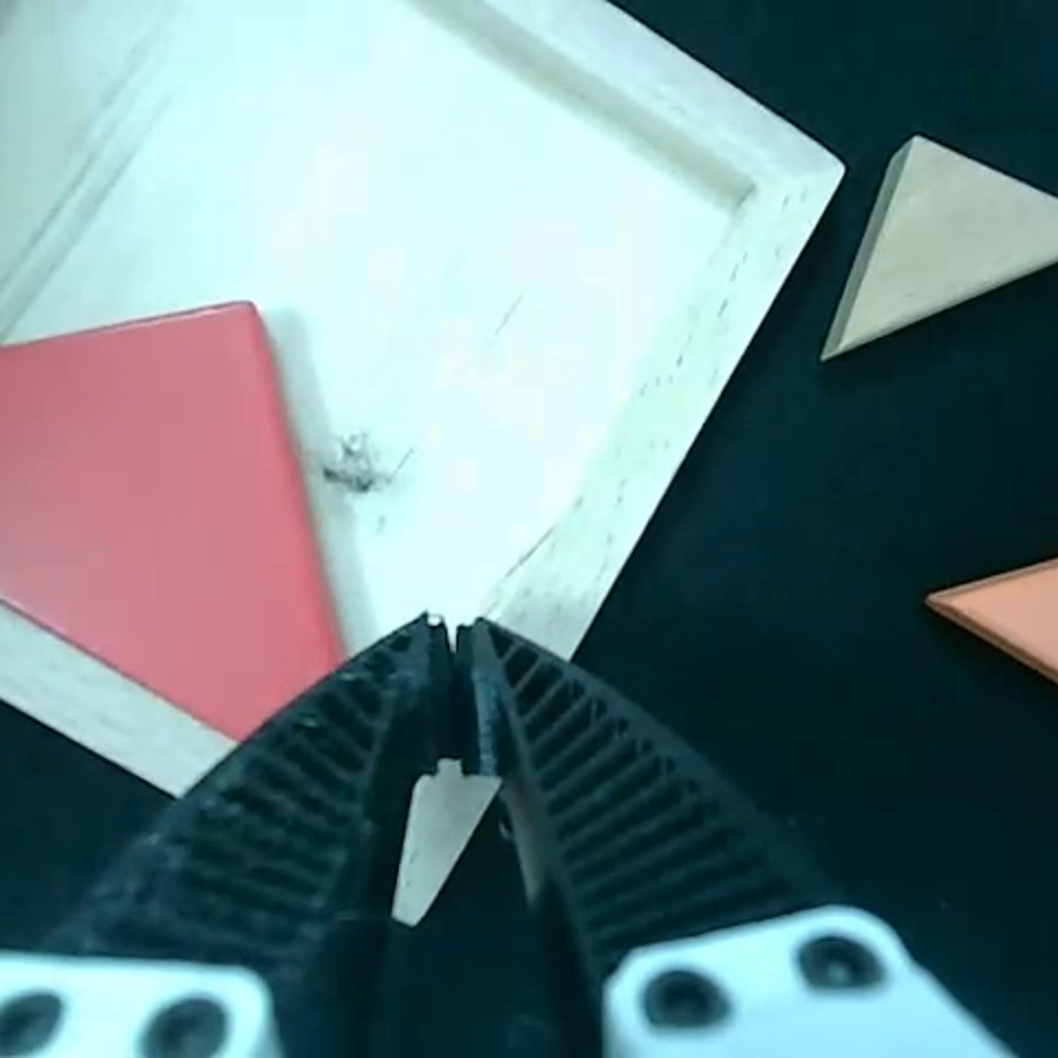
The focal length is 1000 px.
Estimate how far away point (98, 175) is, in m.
0.144
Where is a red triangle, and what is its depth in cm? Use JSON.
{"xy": [100, 474], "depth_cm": 14.0}
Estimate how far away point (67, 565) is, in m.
0.139
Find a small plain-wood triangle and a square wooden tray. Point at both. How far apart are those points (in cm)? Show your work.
Small plain-wood triangle: at (957, 230), depth ≈ 15.0 cm
Square wooden tray: at (512, 232), depth ≈ 15.0 cm
Gap across the image ≈ 6.6 cm
Depth gap = 15.0 - 15.0 = 0.0 cm
Total distance = √(gap across the image² + depth gap²) = √(6.6² + 0.0²) = 6.6 cm
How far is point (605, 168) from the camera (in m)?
0.152
